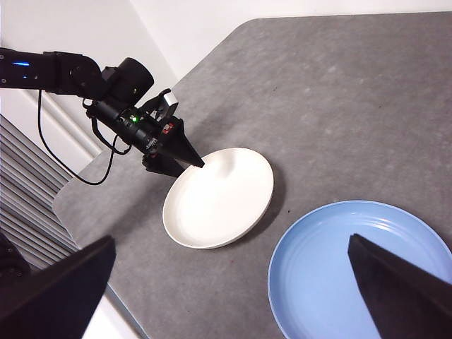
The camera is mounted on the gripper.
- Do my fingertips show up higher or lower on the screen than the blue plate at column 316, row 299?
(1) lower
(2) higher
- 2
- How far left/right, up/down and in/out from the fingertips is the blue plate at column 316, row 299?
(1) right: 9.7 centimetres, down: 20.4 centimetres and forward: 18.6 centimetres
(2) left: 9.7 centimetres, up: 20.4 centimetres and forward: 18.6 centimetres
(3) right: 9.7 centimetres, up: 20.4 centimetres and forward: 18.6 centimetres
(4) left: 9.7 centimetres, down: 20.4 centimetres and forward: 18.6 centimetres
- 1
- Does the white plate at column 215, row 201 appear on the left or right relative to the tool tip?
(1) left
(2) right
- 1
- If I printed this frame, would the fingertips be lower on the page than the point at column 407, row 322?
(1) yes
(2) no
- 2
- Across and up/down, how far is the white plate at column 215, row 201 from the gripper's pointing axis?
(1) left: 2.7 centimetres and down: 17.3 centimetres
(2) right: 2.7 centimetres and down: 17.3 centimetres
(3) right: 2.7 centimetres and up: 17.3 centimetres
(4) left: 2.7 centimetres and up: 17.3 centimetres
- 1
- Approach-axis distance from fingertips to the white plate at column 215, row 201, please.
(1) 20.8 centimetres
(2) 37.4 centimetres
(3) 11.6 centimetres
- 2
